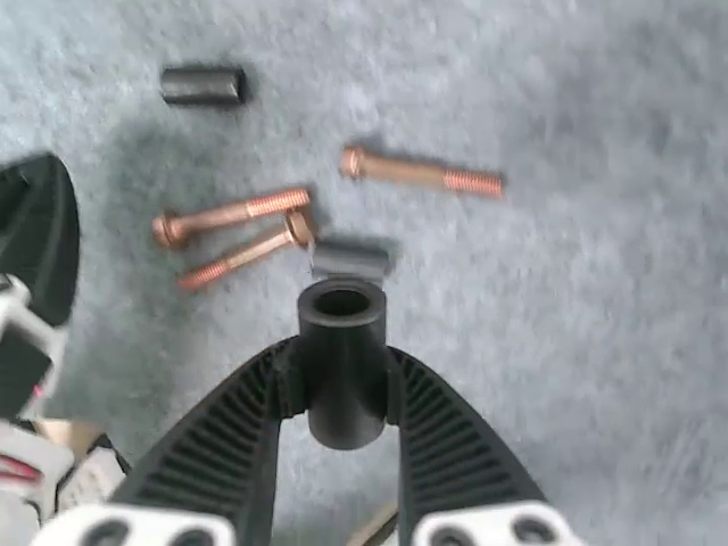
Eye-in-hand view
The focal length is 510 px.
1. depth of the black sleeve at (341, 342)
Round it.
11 cm
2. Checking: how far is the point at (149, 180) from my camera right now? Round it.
25 cm
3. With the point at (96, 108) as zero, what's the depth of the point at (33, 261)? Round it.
-6 cm
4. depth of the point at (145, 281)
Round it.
26 cm
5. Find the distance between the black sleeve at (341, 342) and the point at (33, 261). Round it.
13 cm
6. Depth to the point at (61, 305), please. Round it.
18 cm
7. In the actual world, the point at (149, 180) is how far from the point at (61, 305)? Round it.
9 cm
